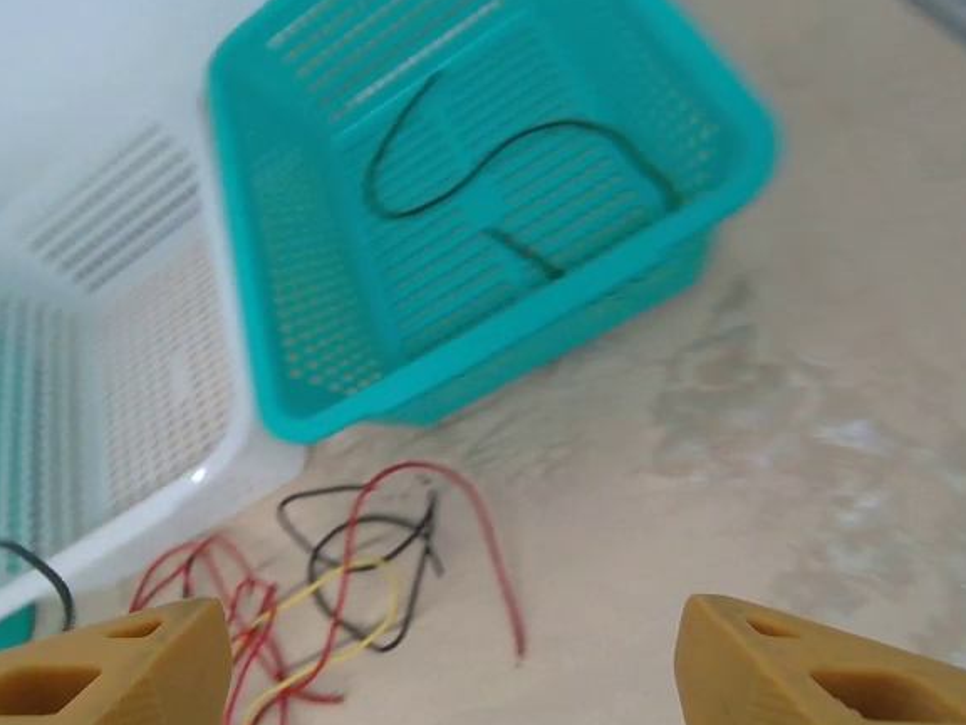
Measured left/right from the fingertips, the teal basket near <386, 318> sits 2 inches left.
In the pointing direction, the distance still to close between the jaws and the teal basket near <386, 318> is 14 inches.
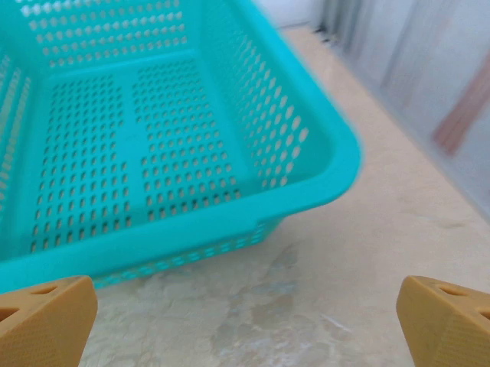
Measured left/right from the fingertips, the teal basket near <167, 129> sits 3 inches left.
In the pointing direction, the distance still to close between the jaws and the teal basket near <167, 129> is 9 inches.
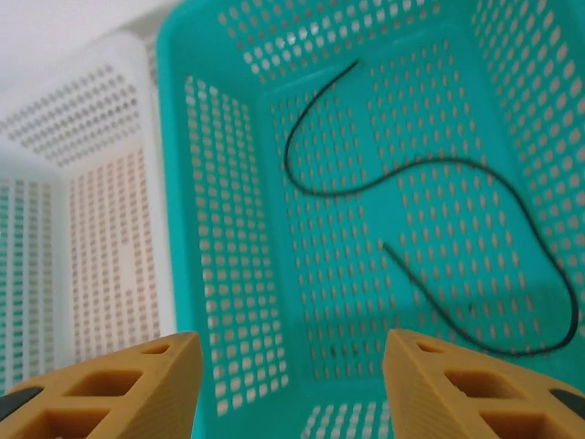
Measured left/right from the fingertips, the white basket near <86, 293> sits 9 inches left.
In the pointing direction, the distance still to close between the jaws and the white basket near <86, 293> is 10 inches.
